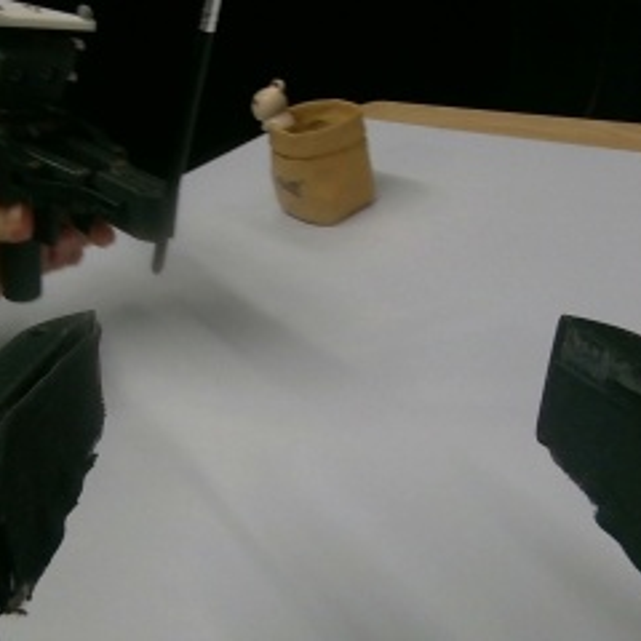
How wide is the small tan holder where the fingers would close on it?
~0.071 m
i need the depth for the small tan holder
~0.425 m
